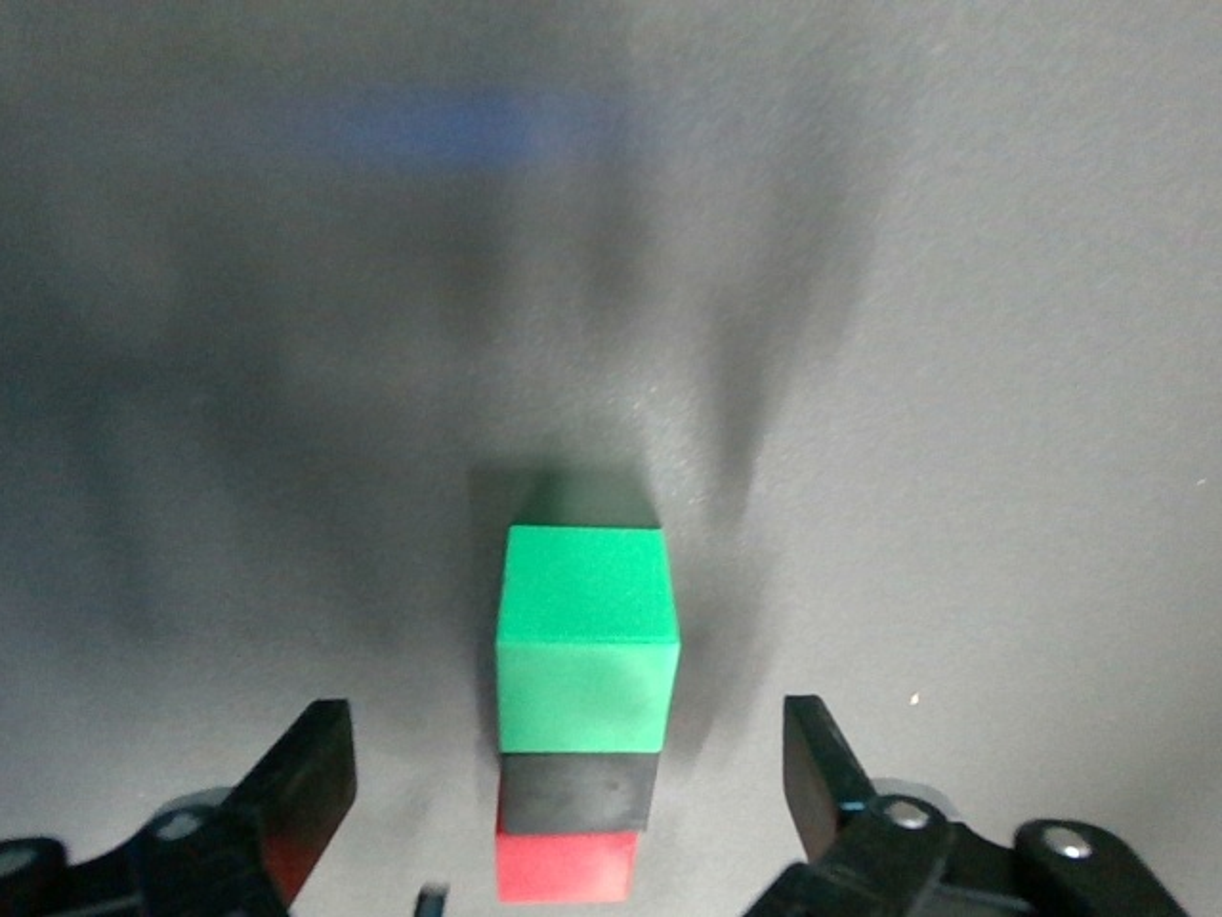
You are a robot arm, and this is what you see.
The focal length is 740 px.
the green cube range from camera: 134 mm
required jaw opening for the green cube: 33 mm
